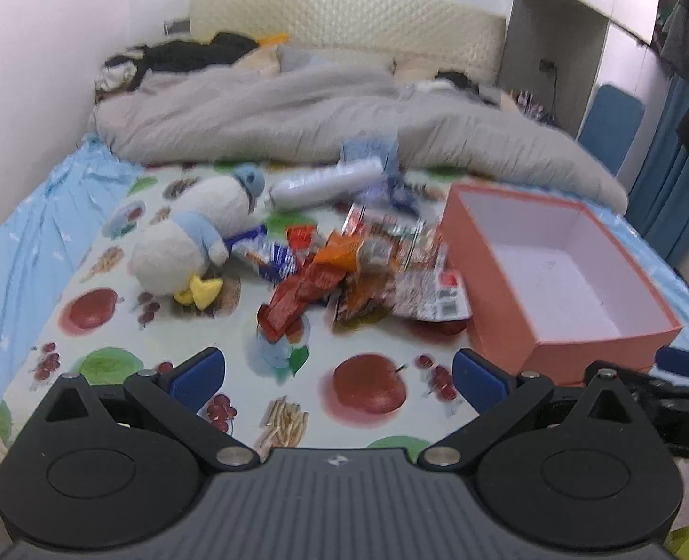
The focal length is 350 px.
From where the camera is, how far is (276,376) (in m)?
0.39

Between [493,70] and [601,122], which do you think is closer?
[601,122]

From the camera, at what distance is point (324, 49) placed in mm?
1632

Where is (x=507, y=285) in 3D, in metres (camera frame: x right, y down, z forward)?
(0.183, 0.007, 0.365)

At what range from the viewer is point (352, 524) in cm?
4.5

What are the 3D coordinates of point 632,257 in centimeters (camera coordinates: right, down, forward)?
(48.3, -3.3, 44.2)

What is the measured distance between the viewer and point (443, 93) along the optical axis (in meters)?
1.17

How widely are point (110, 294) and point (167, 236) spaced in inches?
6.22

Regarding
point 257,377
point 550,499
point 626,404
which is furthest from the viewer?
point 257,377

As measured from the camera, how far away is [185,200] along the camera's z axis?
0.46 metres

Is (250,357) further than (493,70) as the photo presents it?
No

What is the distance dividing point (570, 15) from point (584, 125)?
711 mm

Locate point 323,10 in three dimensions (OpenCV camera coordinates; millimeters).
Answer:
(-110, -1448, 1486)

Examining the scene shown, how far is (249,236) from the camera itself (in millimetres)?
532

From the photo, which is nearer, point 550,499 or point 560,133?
point 550,499

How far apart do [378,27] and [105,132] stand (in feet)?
4.97

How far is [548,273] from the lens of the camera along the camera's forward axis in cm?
58.3

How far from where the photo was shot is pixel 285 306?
0.44m

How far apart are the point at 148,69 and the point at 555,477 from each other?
1.72 meters

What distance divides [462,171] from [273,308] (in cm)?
67.1

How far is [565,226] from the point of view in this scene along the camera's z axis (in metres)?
0.60

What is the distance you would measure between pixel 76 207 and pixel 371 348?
68.6 cm

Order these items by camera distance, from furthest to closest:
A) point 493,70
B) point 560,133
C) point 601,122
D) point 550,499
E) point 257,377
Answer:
1. point 493,70
2. point 601,122
3. point 560,133
4. point 257,377
5. point 550,499
